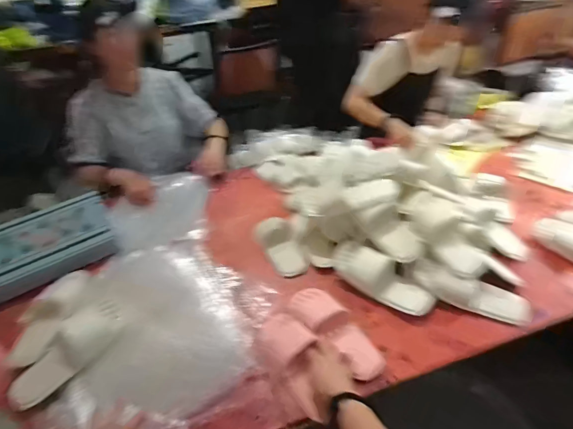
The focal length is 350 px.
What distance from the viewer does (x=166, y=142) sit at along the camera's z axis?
1.341 metres

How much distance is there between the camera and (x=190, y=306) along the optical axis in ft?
2.566

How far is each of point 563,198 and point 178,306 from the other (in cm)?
112.6

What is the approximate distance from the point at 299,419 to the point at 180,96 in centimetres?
113.1

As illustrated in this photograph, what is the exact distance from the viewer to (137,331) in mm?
744

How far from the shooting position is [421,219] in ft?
2.806

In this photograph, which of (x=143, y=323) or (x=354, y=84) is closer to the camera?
(x=143, y=323)

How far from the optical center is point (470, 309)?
29.77 inches

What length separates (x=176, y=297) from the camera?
781mm

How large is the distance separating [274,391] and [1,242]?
847mm

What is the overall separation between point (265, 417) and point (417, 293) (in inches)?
16.08

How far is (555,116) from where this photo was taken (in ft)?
4.329

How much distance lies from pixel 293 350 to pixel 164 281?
332mm

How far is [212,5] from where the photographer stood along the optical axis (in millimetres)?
2054

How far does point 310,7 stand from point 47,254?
162.3 cm

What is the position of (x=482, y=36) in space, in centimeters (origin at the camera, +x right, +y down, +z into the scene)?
(97.7, -89.5, 184.1)

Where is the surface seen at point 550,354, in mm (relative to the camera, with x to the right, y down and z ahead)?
(697, 372, 988)

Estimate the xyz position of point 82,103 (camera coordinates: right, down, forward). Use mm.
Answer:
(-698, -380, 1150)

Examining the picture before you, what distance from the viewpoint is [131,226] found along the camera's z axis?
1023 mm

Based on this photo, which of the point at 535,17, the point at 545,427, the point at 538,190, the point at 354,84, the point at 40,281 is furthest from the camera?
the point at 535,17

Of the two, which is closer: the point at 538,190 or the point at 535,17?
the point at 538,190

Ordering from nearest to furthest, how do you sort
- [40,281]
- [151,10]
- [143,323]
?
[143,323] → [40,281] → [151,10]

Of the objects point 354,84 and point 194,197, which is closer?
point 194,197
